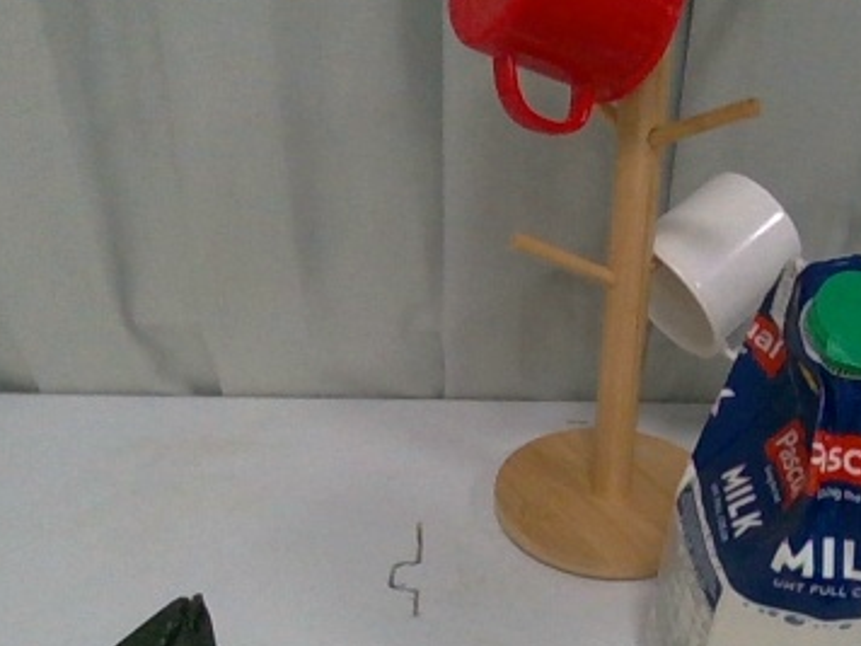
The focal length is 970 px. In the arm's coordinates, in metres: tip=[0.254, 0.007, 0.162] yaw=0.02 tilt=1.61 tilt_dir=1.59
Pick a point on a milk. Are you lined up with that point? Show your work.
Milk: pixel (775, 531)
Spot straight below the gripper: below the image
Gap right in the image ≈ 0.082 m
Gap up in the image ≈ 0.173 m
Image right, in the arm's axes = (cos(yaw), sin(yaw)) = (cos(0.02), sin(0.02)) = (1.000, 0.020)
Image up, in the arm's axes = (-sin(yaw), cos(yaw)) = (-0.020, 1.000)
Move = gap right * image right + gap up * image up = 0.082 * (1.000, 0.020) + 0.173 * (-0.020, 1.000) = (0.079, 0.175) m
Goal = tip + move = (0.254, 0.007) + (0.079, 0.175) = (0.333, 0.182) m
Length of the move = sqrt(0.079^2 + 0.175^2) = 0.192 m
Lined up (within 0.02 m)? 0.192 >= 0.02, so no
